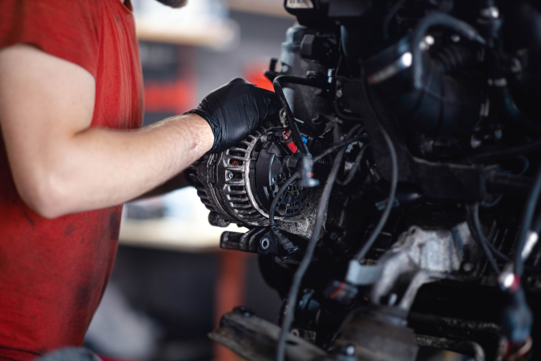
Q: How long would a straight line from the black latex glove @ (236, 111) to the alternator housing @ (248, 180) be? Answer in cm. Leave out the unit.
A: 10.4
Q: In this image, is the alternator housing narrower than 7.2 centimeters? Answer yes or no.
A: No.
Q: Tell me if the black latex glove would slide into a 4 centimeters opening without touching the sides. Answer yes or no.
A: No.
Q: Tell me the distance from the viewpoint to the alternator housing. Answer in cm. Leave out the unit.
A: 100.0
